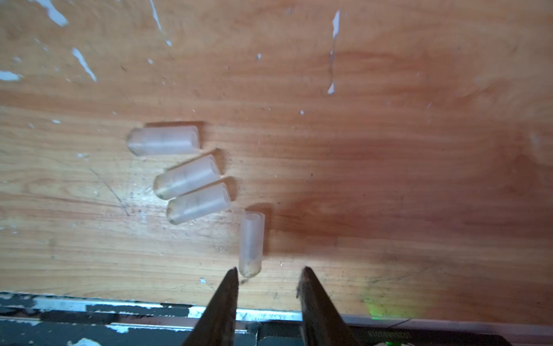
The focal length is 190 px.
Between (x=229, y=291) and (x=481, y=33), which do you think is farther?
(x=481, y=33)

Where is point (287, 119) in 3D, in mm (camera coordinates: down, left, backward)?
(-28, -11, -120)

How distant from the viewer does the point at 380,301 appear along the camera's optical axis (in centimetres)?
14.2

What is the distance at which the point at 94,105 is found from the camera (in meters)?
0.12

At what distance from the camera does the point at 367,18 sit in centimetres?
11.2

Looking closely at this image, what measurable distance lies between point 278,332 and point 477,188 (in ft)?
0.55

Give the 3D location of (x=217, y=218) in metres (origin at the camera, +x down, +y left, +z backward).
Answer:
(0.032, 0.035, -0.130)

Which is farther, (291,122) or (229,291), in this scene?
(291,122)

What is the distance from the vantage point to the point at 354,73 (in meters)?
0.12

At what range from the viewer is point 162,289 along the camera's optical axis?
0.14 meters

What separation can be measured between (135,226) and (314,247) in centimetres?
12.2

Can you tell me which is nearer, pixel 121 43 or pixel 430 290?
pixel 121 43

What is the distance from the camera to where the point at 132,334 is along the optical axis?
5.87 inches

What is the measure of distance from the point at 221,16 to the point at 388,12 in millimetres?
96

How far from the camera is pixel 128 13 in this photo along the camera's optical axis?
0.360ft

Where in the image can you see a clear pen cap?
[251,242]

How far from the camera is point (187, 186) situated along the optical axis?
11.2 cm

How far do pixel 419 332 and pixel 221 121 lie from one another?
0.683 feet
